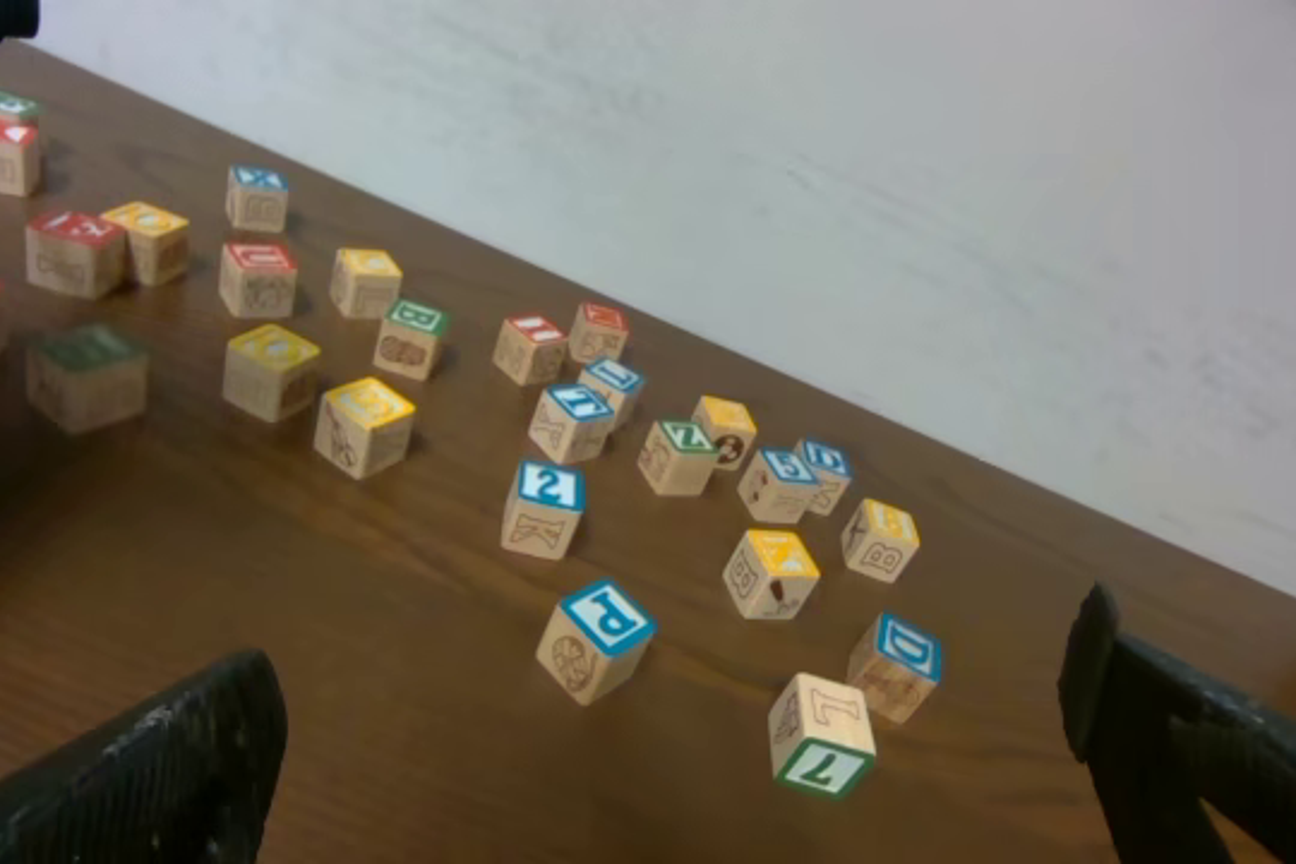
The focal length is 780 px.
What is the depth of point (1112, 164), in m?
0.520
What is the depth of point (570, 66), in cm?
55.3
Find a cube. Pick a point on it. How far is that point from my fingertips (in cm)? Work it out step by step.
Where the fingertips would meet: pixel (663, 714), depth ≈ 9.5 cm
Cube: pixel (601, 632), depth ≈ 28.9 cm
Forward = object depth - fingertip depth = 28.9 - 9.5 = 19.4 cm
Right of the fingertips ≈ -2.3 cm
Down from the fingertips ≈ 4.1 cm
Distance = √(forward² + right² + down²) = √(19.4² + (-2.3)² + 4.1²) = 20.0 cm
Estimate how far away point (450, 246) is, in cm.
59.1
